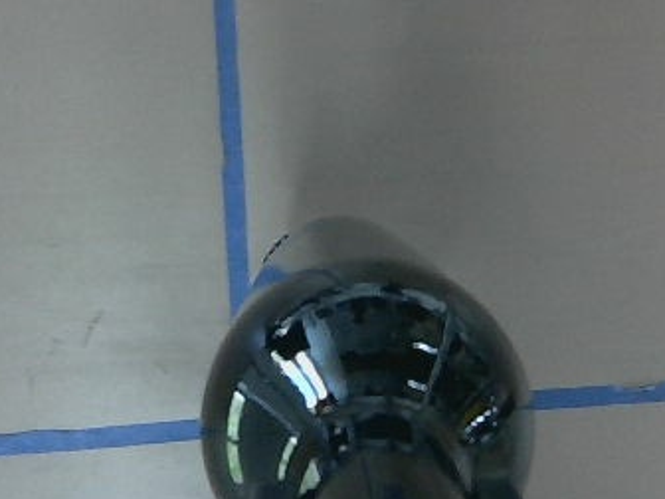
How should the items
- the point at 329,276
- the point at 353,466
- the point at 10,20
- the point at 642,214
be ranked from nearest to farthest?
the point at 353,466, the point at 329,276, the point at 10,20, the point at 642,214

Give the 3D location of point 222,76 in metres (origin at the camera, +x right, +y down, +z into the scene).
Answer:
(-0.051, -0.081, 0.422)

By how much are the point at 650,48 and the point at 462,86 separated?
0.092m

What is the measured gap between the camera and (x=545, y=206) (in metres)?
0.438

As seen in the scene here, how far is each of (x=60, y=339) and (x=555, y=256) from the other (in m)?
0.237

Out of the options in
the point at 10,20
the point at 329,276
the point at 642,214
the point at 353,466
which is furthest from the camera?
the point at 642,214

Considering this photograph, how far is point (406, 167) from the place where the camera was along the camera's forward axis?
43.2cm

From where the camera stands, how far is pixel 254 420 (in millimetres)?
182

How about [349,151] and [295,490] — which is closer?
[295,490]

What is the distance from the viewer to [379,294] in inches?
7.43

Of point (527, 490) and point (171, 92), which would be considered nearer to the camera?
point (171, 92)

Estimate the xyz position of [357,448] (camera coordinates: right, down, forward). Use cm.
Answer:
(0.4, 3.3, 15.2)

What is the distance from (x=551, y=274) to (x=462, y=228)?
4.8 centimetres

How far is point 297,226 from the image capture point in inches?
16.94

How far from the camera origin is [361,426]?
16.0 cm

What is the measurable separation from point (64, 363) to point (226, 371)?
0.260 metres

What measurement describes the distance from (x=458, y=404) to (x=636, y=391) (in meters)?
0.301

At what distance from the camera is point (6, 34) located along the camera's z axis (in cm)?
41.3

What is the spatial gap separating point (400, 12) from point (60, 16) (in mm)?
157

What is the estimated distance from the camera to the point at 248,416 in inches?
7.24

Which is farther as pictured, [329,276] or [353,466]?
[329,276]

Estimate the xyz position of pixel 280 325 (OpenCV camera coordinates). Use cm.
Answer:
(-1.1, 1.6, 18.8)

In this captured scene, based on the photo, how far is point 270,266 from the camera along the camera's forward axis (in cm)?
28.4
